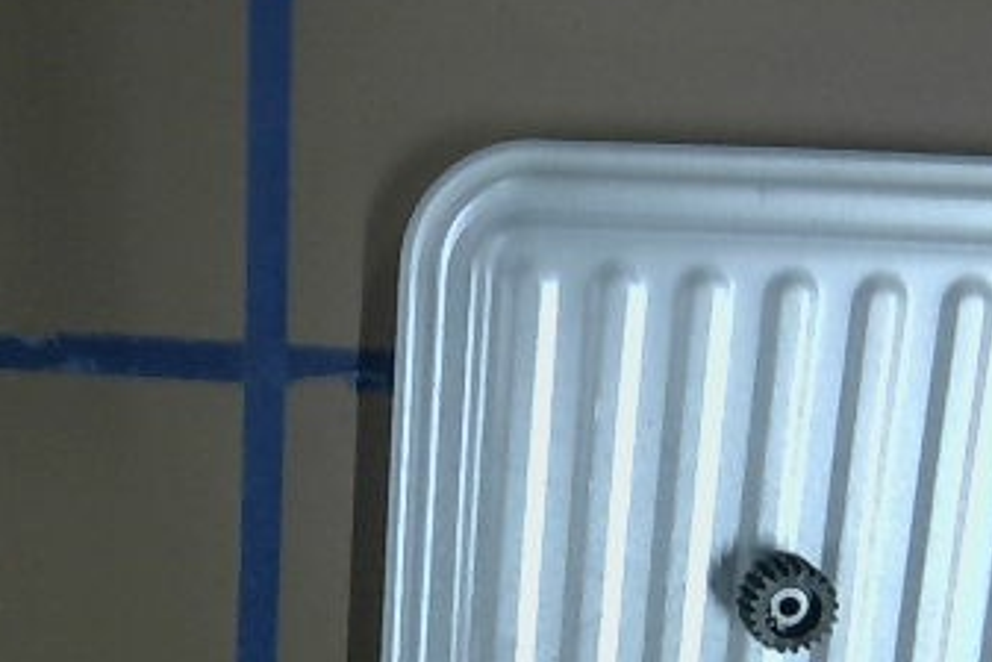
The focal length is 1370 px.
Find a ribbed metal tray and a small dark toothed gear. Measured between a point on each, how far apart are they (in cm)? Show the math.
Ribbed metal tray: pixel (975, 386), depth ≈ 31.5 cm
Small dark toothed gear: pixel (787, 595), depth ≈ 32.2 cm
Difference in the image plane ≈ 6.4 cm
Depth difference = 32.2 - 31.5 = 0.7 cm
Straight-line distance = √(difference in the image plane² + depth difference²) = √(6.4² + 0.7²) = 6.4 cm
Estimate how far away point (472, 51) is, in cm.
30.5
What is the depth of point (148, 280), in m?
0.318
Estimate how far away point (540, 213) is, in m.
0.309
